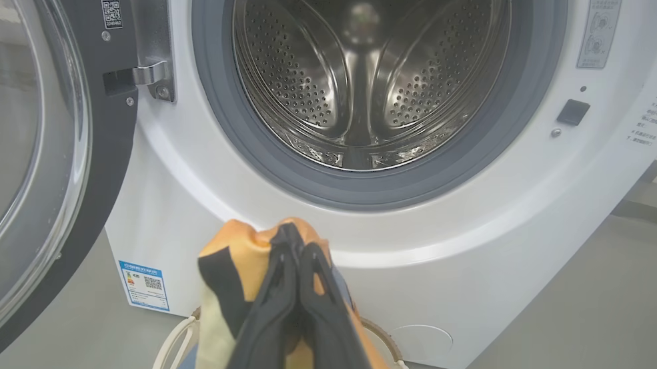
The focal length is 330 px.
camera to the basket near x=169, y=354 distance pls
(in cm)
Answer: About 37.0 cm
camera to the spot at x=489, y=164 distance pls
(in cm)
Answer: About 35.9 cm
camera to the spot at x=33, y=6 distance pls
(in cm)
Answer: About 18.4 cm
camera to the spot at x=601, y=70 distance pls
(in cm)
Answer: About 30.0 cm
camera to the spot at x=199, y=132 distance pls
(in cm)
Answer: About 34.6 cm
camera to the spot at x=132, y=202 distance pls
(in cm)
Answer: About 38.2 cm
